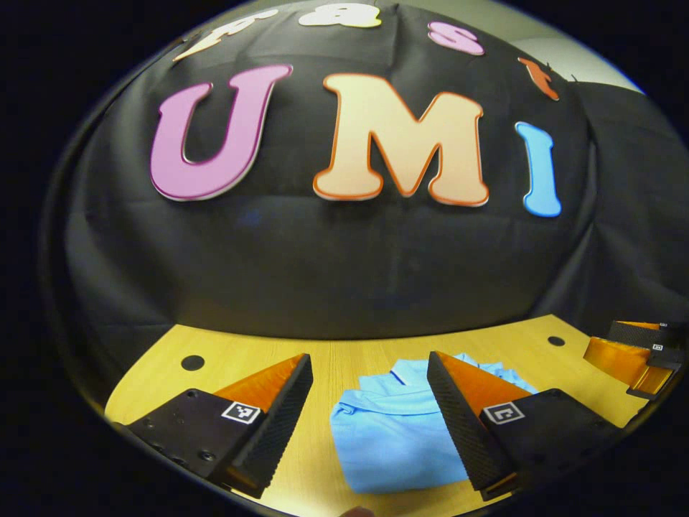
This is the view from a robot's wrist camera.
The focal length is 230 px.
Prompt: Between the point at <487, 217> and the point at <395, 111>, which is nearer the lens?
Response: The point at <395, 111>.

Prompt: checking depth order, the yellow wooden table at pixel <346, 362> or the light blue polo shirt at pixel <392, 434> nearer the camera?
Response: The light blue polo shirt.

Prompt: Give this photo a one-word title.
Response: Workspace

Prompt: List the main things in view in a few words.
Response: colourful letters, black cloth, wooden table, light blue garment, black and orange grippers

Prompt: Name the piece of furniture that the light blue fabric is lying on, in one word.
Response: table

Prompt: How much distance separates the camera from the point at <278, 115> in inches?
Response: Approximately 12.3 inches.

